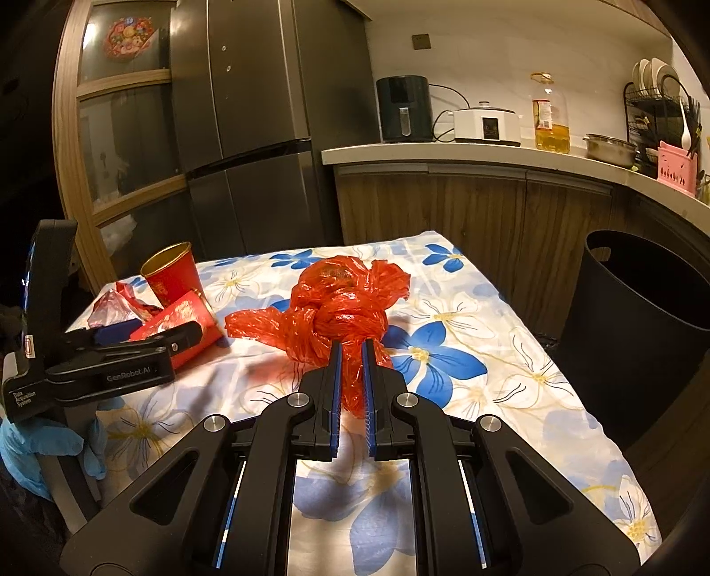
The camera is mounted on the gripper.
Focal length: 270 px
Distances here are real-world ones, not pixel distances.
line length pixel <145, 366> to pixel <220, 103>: 101 cm.
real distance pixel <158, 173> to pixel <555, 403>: 156 cm.
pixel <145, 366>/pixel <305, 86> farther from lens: Pixel <305, 86>.
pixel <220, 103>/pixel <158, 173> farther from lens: Pixel <158, 173>.
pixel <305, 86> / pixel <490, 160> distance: 60 cm.
